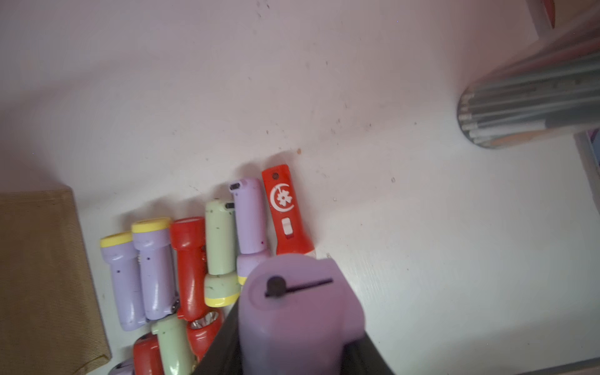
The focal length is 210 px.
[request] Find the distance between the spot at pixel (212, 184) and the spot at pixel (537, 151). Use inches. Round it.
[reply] Approximately 16 in
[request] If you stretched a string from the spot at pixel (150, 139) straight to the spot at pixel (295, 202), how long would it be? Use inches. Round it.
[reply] Approximately 9 in
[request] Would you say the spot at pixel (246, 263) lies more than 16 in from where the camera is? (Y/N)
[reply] N
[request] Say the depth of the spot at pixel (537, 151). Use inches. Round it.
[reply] Approximately 10 in
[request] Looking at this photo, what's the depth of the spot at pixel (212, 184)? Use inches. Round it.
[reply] Approximately 12 in
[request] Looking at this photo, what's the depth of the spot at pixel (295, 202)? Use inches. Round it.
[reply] Approximately 10 in
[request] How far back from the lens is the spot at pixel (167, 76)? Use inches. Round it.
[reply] Approximately 12 in
